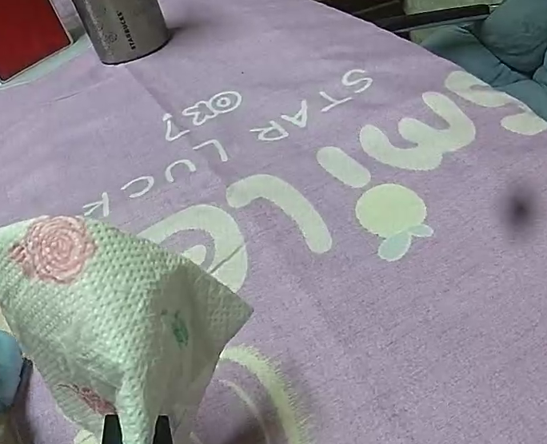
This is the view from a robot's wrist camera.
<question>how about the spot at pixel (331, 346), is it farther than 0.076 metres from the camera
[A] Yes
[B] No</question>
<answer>A</answer>
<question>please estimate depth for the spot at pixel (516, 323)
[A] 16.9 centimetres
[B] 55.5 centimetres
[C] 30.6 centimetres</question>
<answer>A</answer>
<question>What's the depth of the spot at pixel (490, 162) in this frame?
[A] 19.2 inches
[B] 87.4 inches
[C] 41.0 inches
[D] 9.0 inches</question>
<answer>D</answer>
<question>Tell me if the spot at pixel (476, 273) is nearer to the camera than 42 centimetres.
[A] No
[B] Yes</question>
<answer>B</answer>
